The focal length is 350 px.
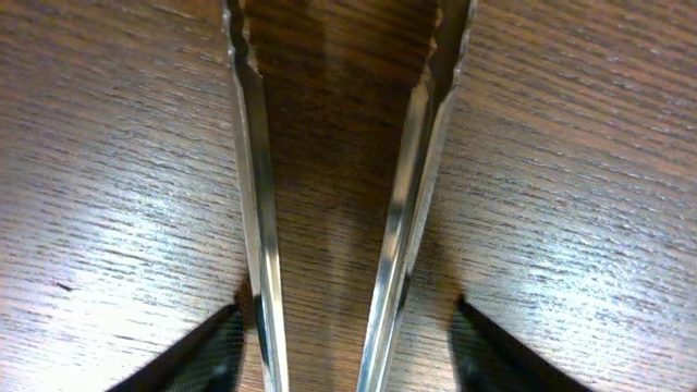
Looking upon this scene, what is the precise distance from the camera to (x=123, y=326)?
100 mm

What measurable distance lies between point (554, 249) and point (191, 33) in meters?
0.094

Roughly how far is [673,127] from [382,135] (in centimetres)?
6.0

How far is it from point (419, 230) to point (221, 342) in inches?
2.05

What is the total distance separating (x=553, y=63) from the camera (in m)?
0.068

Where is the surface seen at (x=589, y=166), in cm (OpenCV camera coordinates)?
(5.2, -0.7, 7.7)

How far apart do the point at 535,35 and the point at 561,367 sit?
9.3cm

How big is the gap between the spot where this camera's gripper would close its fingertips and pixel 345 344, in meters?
0.010

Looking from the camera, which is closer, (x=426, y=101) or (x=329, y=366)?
(x=426, y=101)

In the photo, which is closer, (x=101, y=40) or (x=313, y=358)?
(x=101, y=40)

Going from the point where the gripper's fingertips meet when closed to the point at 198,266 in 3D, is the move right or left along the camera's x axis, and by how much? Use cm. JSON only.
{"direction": "left", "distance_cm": 3.8}

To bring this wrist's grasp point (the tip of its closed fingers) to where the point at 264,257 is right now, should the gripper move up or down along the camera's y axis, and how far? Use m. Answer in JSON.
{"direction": "up", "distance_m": 0.018}

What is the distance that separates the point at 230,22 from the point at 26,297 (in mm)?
95

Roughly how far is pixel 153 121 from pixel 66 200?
3.2 cm

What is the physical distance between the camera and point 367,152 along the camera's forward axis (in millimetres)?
76

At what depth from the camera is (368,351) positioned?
0.102 m

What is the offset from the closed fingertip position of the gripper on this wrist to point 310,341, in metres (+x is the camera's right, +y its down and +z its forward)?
(-0.010, 0.008, 0.006)

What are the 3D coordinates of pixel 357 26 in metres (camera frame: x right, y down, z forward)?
(0.001, -0.032, 0.066)

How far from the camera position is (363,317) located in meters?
0.097

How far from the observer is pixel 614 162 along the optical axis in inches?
3.00

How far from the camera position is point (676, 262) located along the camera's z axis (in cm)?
8.7

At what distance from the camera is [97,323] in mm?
100

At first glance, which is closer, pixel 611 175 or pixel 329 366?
pixel 611 175

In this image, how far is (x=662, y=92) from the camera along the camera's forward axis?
0.229ft

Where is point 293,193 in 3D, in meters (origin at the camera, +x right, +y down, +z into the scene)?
(-0.013, -0.001, 0.081)
